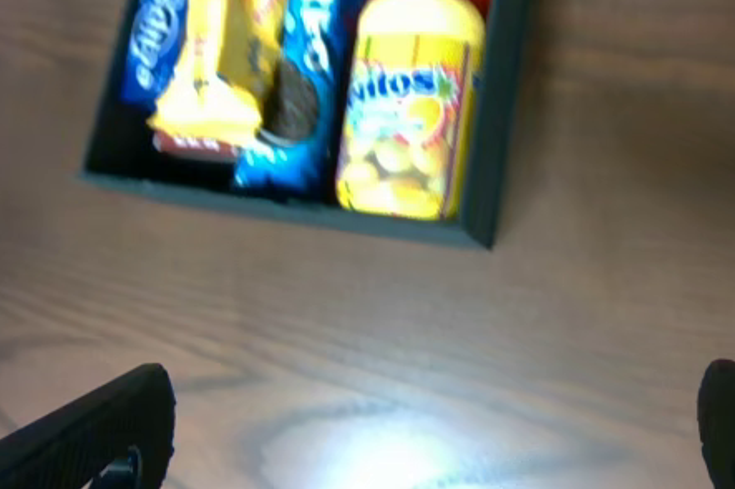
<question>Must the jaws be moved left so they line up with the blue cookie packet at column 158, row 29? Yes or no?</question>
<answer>Yes</answer>
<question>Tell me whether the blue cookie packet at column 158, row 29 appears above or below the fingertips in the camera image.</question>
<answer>Above</answer>
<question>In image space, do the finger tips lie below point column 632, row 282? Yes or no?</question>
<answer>Yes</answer>
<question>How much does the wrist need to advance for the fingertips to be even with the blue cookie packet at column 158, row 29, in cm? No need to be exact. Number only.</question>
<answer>21</answer>
